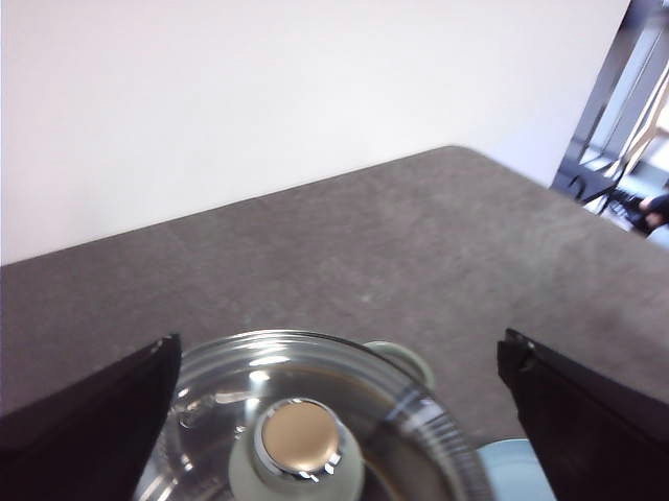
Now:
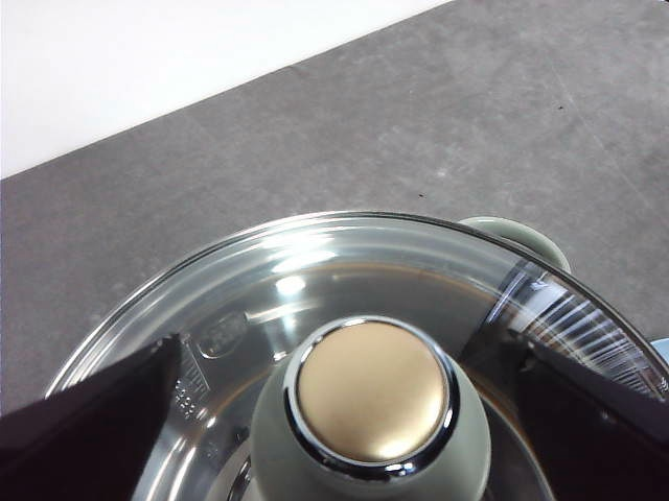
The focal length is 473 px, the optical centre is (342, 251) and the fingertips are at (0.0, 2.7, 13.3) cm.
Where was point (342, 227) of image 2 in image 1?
[291, 340]
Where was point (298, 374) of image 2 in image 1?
[264, 426]
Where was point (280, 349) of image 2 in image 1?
[240, 423]
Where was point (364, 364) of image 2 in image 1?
[299, 424]
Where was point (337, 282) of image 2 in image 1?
[285, 378]
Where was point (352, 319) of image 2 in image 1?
[295, 399]
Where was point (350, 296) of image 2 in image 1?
[293, 388]
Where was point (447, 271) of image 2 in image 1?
[356, 377]
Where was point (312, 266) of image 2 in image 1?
[269, 365]
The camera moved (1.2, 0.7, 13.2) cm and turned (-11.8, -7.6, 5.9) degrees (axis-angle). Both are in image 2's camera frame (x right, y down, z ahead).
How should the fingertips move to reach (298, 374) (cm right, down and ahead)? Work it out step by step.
Match in image 1: (264, 426)
Lens distortion: small
With the camera's turn undone = (264, 426) rotated by (11.8, 7.6, -5.9) degrees = (342, 324)
Shift in y = 324 - 374 = -50 px
Pixels from centre = 324 - 251 = 73 px
Depth = (focal length * move down - pixels from centre * move ahead) / shift = (473 * 0.7 - 73 * 13.2) / (-50) = (331.1 - 963.6) / (-50) = -632.5 / (-50) = 12.7 cm
Right of the camera = (x - centre x) * depth / focal length = (298 - 342) * 12.7 / 473 = -1.2 cm
Down from the camera = (y - centre y) * depth / focal length = (374 - 251) * 12.7 / 473 = 3.3 cm
Offset = (right, down, depth) - fingertips = (-1.2, 3.3, 12.7) - (0.0, 2.7, 13.3) = (-1.2, 0.6, -0.6) cm
Would the fingertips close on that exact spot? yes
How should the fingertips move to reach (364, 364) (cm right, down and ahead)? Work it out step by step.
Match in image 1: (299, 424)
Lens distortion: small
With the camera's turn undone = (299, 424) rotated by (11.8, 7.6, -5.9) degrees = (375, 320)
Shift in y = 320 - 364 = -44 px
Pixels from centre = 320 - 251 = 69 px
Depth = (focal length * move down - pixels from centre * move ahead) / shift = (473 * 0.7 - 69 * 13.2) / (-44) = (331.1 - 910.8) / (-44) = -579.7 / (-44) = 13.2 cm
Right of the camera = (x - centre x) * depth / focal length = (364 - 342) * 13.2 / 473 = 0.6 cm
Down from the camera = (y - centre y) * depth / focal length = (364 - 251) * 13.2 / 473 = 3.2 cm
Offset = (right, down, depth) - fingertips = (0.6, 3.2, 13.2) - (0.0, 2.7, 13.3) = (0.6, 0.5, -0.1) cm
Would the fingertips close on that exact spot? yes
